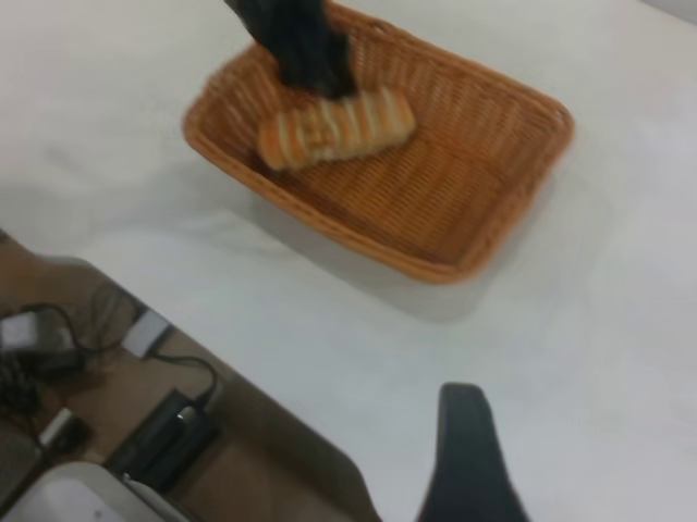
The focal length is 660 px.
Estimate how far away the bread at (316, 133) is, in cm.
60.7
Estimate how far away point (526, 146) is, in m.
0.577
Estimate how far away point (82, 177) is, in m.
0.664
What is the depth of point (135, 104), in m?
0.698
